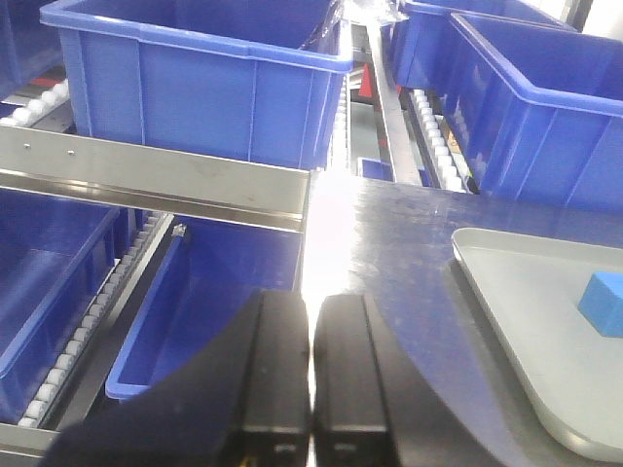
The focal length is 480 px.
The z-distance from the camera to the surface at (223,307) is 1.121 meters.
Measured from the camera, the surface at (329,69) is 0.534 meters away.
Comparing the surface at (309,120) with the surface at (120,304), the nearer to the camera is the surface at (309,120).
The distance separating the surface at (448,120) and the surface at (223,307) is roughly 0.643 meters.
